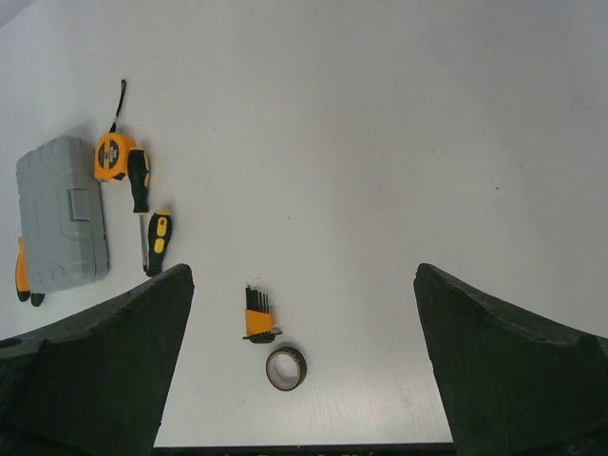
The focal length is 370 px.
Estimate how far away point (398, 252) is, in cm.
34.5
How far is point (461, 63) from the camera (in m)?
0.33
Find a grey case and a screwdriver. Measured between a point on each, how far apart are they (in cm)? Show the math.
Grey case: pixel (60, 197), depth ~ 47.6 cm
Screwdriver: pixel (138, 163), depth ~ 45.9 cm
Gap in the image plane ~ 11.7 cm
Depth gap = 47.6 - 45.9 = 1.7 cm
Total distance = sqrt(gap in the image plane**2 + depth gap**2) = sqrt(11.7**2 + 1.7**2) = 11.8 cm
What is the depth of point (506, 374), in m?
0.08
